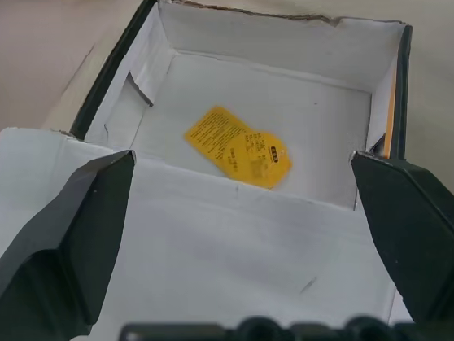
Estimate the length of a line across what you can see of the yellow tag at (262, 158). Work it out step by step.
True size: about 4.6 cm
Opposite edges: (225, 148), (290, 167)
Size in pixels = sqrt((290 - 225)^2 + (167 - 148)^2) = 68 px
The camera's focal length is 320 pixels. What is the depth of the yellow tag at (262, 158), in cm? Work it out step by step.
Depth = focal length * true size / size in pixels = 320 * 4.6 / 68 = 21.6 cm
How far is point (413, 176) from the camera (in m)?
0.08
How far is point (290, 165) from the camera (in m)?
0.21
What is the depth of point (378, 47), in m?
0.20
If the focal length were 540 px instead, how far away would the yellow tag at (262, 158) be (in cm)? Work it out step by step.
Depth = focal length * true size / size in pixels = 540 * 4.6 / 68 = 36.5 cm
